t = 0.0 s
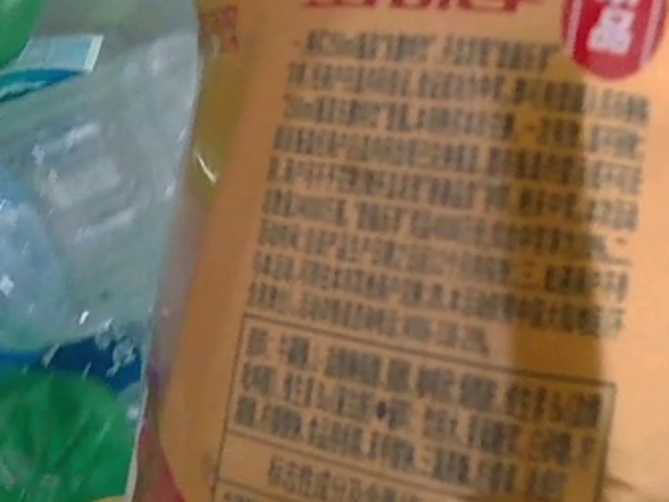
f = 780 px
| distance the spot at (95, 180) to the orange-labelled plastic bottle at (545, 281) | 15.2cm |
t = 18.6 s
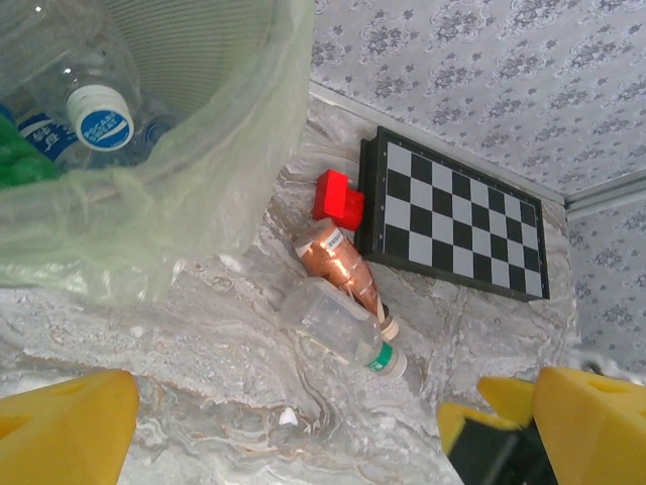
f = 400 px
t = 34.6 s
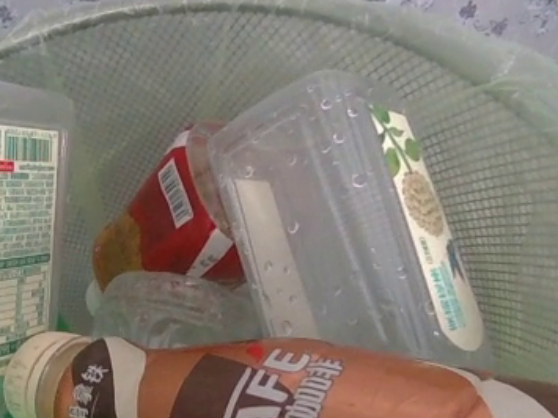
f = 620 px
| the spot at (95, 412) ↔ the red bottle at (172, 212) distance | 9.3cm |
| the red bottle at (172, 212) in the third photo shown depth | 23.0cm |
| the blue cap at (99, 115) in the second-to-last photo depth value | 21.0cm |
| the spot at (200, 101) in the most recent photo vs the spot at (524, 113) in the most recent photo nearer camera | the spot at (524, 113) in the most recent photo |
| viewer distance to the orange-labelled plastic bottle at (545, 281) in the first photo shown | 5.3cm |
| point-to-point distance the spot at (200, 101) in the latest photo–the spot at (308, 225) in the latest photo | 9.5cm |
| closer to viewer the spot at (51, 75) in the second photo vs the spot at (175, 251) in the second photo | the spot at (175, 251) in the second photo |
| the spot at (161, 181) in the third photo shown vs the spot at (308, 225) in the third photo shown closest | the spot at (308, 225) in the third photo shown |
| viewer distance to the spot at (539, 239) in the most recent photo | 19.6cm |
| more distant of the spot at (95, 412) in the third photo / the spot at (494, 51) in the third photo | the spot at (494, 51) in the third photo |
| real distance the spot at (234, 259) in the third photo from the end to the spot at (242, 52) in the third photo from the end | 1.8cm |
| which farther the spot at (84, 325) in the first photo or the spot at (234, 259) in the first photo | the spot at (84, 325) in the first photo |
